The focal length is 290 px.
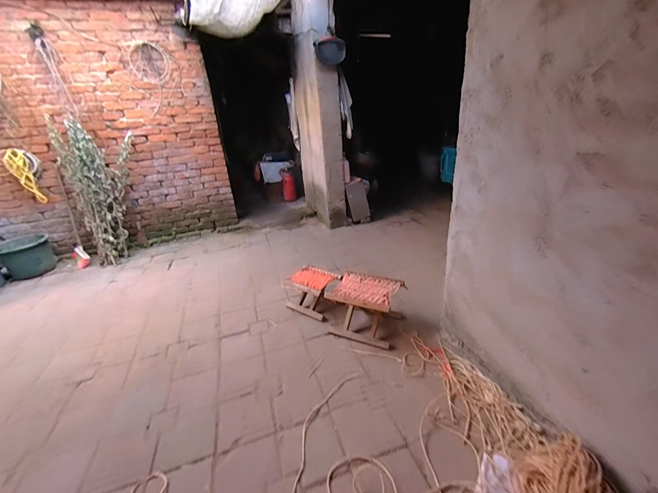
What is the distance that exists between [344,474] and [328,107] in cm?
253.2

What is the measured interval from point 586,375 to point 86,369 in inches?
80.32

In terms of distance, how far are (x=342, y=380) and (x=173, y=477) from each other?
65.6 cm

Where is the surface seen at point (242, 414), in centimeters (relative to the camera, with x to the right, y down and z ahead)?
(-33.6, 65.4, 112.4)

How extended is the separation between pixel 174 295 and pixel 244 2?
2022 millimetres

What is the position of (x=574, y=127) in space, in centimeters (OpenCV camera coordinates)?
(59.9, -28.9, 70.1)

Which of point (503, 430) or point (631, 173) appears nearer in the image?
point (631, 173)

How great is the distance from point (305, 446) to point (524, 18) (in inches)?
55.87

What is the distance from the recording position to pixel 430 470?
0.91m

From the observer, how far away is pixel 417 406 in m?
1.10

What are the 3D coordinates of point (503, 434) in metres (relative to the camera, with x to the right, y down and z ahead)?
(0.607, 0.653, 1.003)

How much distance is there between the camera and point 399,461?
36.55 inches

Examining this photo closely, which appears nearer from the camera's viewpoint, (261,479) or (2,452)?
(261,479)

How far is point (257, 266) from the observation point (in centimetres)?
228.6

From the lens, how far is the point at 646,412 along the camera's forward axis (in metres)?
0.70

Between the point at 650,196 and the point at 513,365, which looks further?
the point at 513,365

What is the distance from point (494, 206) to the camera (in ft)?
3.20

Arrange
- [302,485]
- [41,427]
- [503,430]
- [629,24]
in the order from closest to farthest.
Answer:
[629,24], [302,485], [503,430], [41,427]

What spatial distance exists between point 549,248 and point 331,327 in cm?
103.1

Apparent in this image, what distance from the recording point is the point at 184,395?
4.030 ft

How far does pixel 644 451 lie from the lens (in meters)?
0.73

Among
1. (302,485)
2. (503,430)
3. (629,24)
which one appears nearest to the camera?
(629,24)

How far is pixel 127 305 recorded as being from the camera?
1918 millimetres
